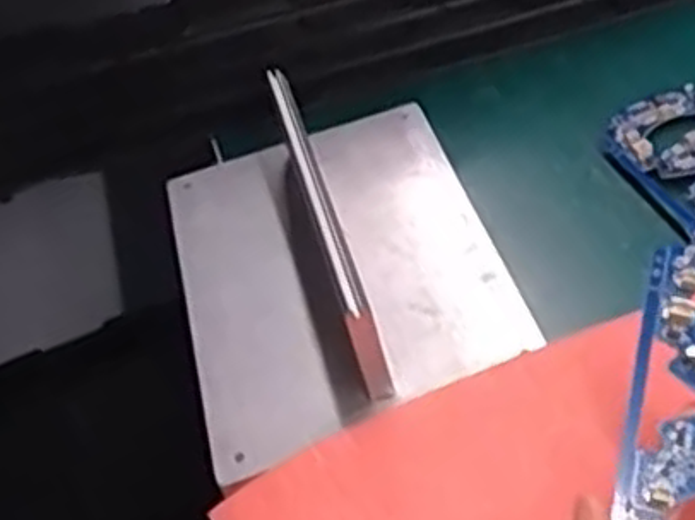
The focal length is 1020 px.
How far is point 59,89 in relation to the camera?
1.776 feet

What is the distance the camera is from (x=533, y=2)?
56.7 centimetres

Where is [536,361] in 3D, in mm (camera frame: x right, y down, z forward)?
(74, 40, 400)

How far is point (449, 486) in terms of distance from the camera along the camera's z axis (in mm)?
377

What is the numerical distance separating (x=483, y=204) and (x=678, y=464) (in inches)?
8.74

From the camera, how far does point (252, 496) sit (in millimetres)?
401

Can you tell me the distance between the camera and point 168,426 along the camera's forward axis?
93.5 cm

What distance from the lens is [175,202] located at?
0.534 metres

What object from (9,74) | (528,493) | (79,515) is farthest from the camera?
(79,515)

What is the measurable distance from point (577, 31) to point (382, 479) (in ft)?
1.020

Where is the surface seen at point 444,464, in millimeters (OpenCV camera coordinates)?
(36, 75, 381)

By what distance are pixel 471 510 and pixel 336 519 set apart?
0.161 ft

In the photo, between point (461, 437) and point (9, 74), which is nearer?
point (461, 437)

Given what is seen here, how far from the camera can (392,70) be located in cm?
57.6

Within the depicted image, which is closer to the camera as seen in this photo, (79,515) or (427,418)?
(427,418)

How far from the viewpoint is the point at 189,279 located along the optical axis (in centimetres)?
49.6

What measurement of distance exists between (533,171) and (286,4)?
0.158m

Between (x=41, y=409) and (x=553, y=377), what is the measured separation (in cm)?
68.4

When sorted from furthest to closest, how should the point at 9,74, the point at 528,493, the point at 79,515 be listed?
the point at 79,515 > the point at 9,74 > the point at 528,493

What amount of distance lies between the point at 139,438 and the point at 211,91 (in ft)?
1.518

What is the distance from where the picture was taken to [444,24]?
1.853 feet

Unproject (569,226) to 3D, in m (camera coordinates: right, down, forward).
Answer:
(0.105, -0.016, 0.479)

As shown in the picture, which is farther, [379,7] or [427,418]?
[379,7]
